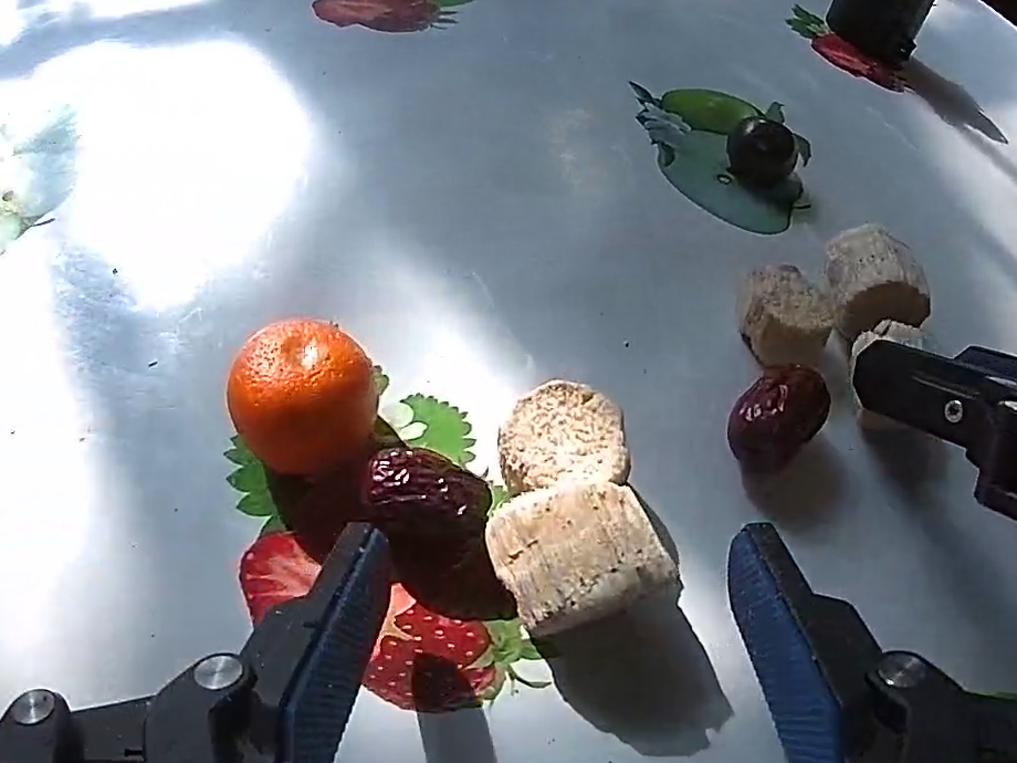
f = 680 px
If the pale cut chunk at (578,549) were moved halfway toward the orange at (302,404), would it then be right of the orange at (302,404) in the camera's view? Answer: yes
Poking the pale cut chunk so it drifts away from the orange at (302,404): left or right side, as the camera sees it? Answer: left
